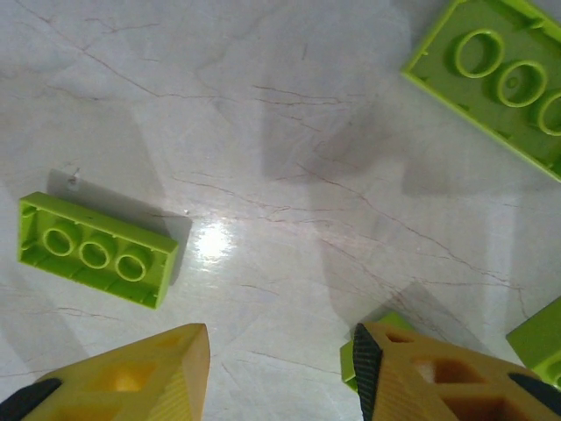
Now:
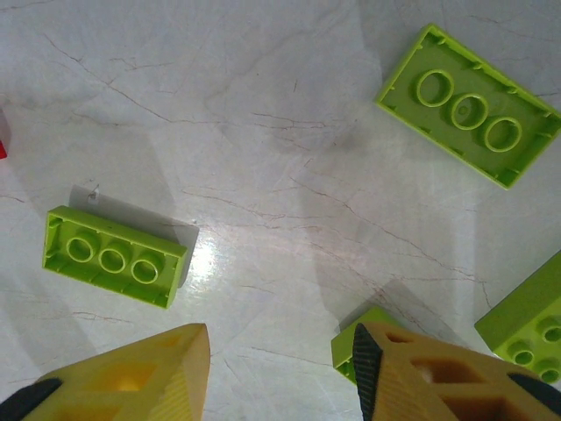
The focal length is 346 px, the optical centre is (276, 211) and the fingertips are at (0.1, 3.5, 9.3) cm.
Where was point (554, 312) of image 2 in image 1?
out of view
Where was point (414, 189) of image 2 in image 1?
[444, 179]
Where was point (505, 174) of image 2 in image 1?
[559, 164]
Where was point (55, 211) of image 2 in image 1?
[29, 199]
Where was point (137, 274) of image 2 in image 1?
[122, 270]
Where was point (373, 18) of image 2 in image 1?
out of view
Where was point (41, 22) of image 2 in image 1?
out of view
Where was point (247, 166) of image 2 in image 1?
[247, 149]
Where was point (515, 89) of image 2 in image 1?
out of view
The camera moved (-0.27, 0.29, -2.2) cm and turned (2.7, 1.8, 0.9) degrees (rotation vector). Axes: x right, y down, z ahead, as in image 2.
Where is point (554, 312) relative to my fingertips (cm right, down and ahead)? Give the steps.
In image 1: out of view, so can't triangulate
Depth by eye ≈ 14.6 cm
Right of the camera ≈ 11.9 cm
Down from the camera ≈ 4.3 cm
From the fingertips = (right, down, depth) − fingertips = (11.9, 4.3, 14.6) − (0.1, 3.5, 9.3) = (11.8, 0.8, 5.3) cm
Between the fingers? no
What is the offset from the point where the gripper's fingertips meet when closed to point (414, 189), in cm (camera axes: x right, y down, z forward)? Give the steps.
In image 1: (444, 179)
Lens distortion: small
Without the rotation = (444, 179) rotated by (-2.7, -1.8, -0.9) degrees = (430, 193)
Shift in x = 430 − 414 = 16 px
Pixels from centre = 430 − 276 = 154 px
Depth = (focal length × move right − pixels from centre × move ahead) ÷ shift = (346 × (-0.27) − 154 × (-2.2)) ÷ 16 = (-93.42 − (-338.8)) ÷ 16 = 245.38 ÷ 16 = 15.3 cm
Right of the camera = (x − centre x) × depth ÷ focal length = (414 − 276) × 15.3 ÷ 346 = 6.1 cm
Down from the camera = (y − centre y) × depth ÷ focal length = (189 − 211) × 15.3 ÷ 346 = -1.0 cm
From the fingertips = (right, down, depth) − fingertips = (6.1, -1.0, 15.3) − (0.1, 3.5, 9.3) = (6.0, -4.5, 6.0) cm
Between the fingers? no
